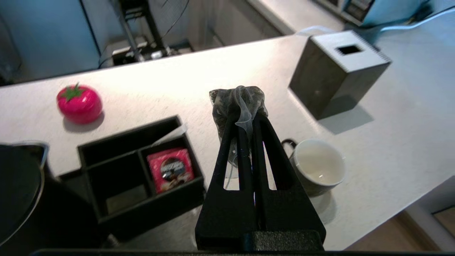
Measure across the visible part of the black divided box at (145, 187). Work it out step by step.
True size: about 16.5 cm
Endpoints: (126, 131), (158, 224)
Size in the image = sqrt((158 - 126)^2 + (224 - 131)^2) = 98 px
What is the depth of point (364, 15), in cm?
77.0
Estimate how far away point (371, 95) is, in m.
0.65
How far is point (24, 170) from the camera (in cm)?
23.6
